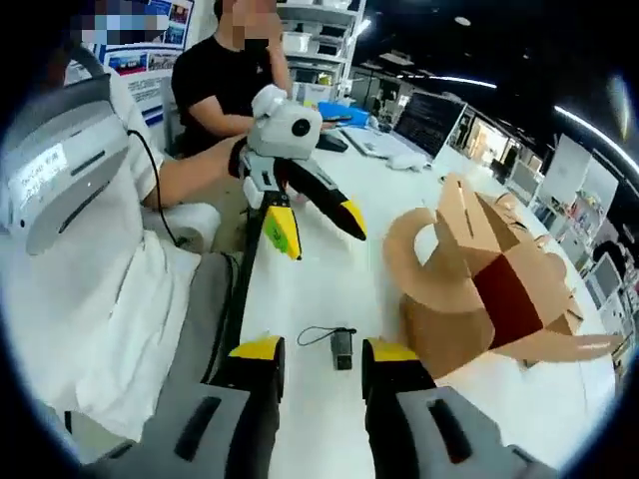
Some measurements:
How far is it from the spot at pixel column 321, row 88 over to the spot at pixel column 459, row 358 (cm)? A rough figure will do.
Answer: 219 centimeters.
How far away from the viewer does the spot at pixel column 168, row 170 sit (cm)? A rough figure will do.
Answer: 29 centimeters.
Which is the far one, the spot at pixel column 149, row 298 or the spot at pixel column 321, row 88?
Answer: The spot at pixel column 321, row 88.
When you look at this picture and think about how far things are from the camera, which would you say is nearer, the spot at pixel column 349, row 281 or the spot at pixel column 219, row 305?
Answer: The spot at pixel column 349, row 281.
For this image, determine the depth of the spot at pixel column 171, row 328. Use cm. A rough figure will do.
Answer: 21 centimeters.
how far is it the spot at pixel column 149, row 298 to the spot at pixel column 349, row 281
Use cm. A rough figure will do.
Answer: 27 centimeters.
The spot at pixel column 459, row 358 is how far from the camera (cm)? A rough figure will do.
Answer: 10 centimeters.
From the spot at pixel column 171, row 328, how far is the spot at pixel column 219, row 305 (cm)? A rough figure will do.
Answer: 9 centimeters.
